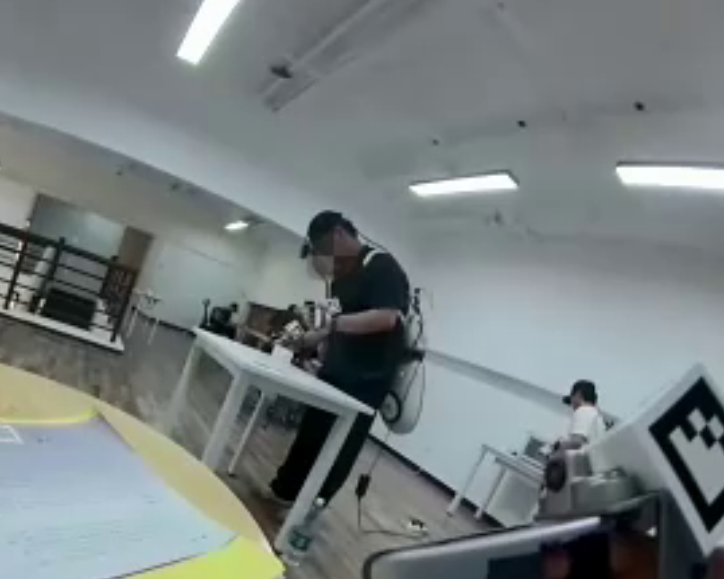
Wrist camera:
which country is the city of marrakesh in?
marrakesh is in morocco.
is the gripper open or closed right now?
i can't tell, since the gripper's jaws aren't clearly visible in this view.
Straight-line distance, the spot at pixel (95, 230) to the spot at (79, 518)? [metres]
about 5.59 meters
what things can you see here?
there are two people in caps, white tables, ceiling lights, a dark railing, a yellow-edged surface with a pale sheet on it, and a black and white marker.
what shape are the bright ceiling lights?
long, thin rectangles
Find out if the spot at (79, 518) is farther than 0.098 meters from the camera
(Y/N)
Y
Tell me the depth offset from the spot at pixel (402, 542) to the spot at pixel (534, 265). [metres]
about 2.75 meters
